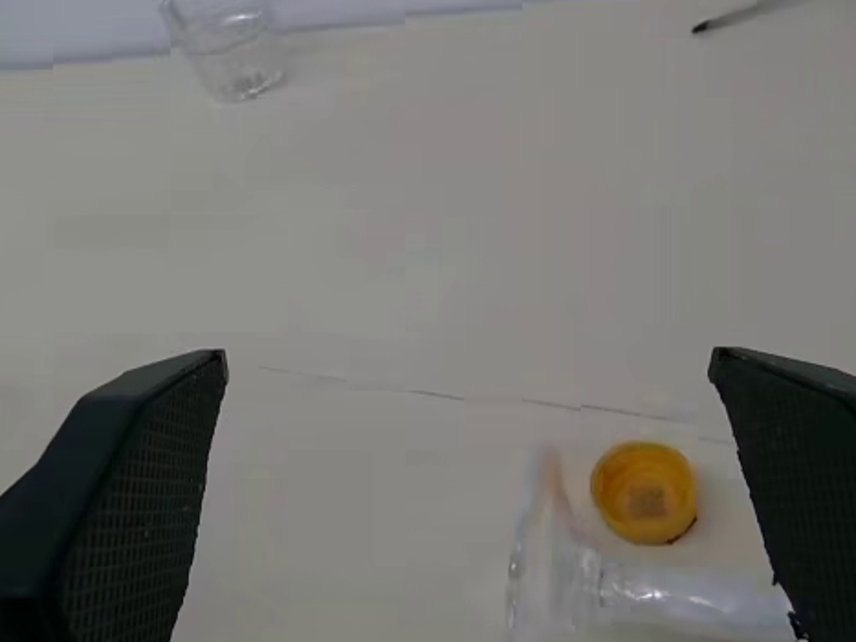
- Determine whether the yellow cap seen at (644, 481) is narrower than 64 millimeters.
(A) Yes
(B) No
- A
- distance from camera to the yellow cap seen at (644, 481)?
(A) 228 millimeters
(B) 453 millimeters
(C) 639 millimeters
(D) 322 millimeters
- A
